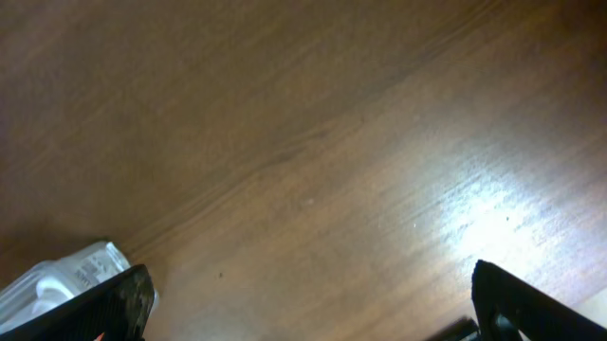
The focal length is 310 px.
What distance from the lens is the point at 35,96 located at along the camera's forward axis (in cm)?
37.1

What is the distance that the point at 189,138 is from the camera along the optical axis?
376mm

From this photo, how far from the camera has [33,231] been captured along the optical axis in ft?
1.309

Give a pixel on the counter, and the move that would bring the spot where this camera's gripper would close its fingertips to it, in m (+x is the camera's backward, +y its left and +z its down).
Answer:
(313,189), offset (-0.289, -0.016, -0.009)

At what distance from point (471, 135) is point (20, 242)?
0.594 meters

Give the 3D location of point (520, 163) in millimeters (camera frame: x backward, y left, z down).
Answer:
(-375, -270, -7)

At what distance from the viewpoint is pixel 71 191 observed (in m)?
0.389

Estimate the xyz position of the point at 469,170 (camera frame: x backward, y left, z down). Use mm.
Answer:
(-378, -209, 2)

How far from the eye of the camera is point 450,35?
35.3 centimetres

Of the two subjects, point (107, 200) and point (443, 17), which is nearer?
point (443, 17)

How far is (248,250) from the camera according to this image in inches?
15.68

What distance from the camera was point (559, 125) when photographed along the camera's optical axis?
367 millimetres

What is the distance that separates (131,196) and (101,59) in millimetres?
169

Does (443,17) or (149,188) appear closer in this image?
(443,17)

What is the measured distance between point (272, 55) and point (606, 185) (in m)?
0.440

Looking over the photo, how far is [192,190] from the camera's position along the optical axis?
1.268 feet

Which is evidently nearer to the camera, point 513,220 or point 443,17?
point 443,17

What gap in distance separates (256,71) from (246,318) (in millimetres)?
323
